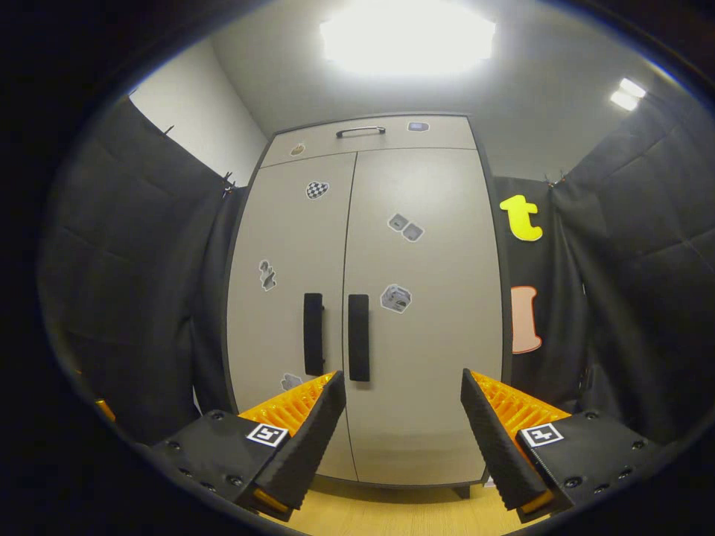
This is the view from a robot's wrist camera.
<question>Report the depth difference of the spot at pixel x=555, y=210 with respect to the shoe cabinet at x=366, y=298.</question>
<answer>44.5 cm</answer>
<question>Could you tell me how far apart the spot at pixel x=308, y=301 and the shoe cabinet at x=366, y=298 really are?</question>
<answer>8.8 cm</answer>
<question>How far off is the spot at pixel x=304, y=393 from whoever took this picture?</question>
<answer>11.7 cm</answer>
<question>How far into the scene is the spot at pixel x=308, y=301, counting from the camera?</question>
<answer>34.8 cm</answer>
<question>please estimate depth for the spot at pixel x=555, y=273</question>
<answer>71.7 cm</answer>
<question>What's the depth to the spot at pixel x=545, y=199?</question>
<answer>82.3 cm</answer>
<question>Depth estimate for the spot at pixel x=356, y=152, please.</question>
<answer>45.4 cm</answer>
